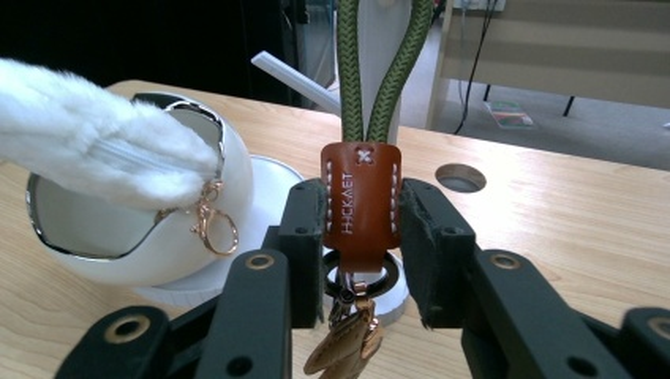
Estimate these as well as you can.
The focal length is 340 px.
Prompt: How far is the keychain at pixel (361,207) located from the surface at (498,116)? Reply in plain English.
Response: The straight-line distance between the keychain at pixel (361,207) and the surface at (498,116) is 192.9 centimetres.

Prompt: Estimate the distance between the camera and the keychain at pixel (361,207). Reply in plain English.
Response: The depth at the keychain at pixel (361,207) is 9.6 centimetres.

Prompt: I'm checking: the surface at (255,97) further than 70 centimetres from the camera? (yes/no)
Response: Yes

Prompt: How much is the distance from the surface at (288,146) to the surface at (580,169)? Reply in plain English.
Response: The real-world distance between the surface at (288,146) and the surface at (580,169) is approximately 31.5 centimetres.

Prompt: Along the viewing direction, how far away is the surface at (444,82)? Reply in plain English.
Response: The photo places the surface at (444,82) at a depth of 148.0 centimetres.

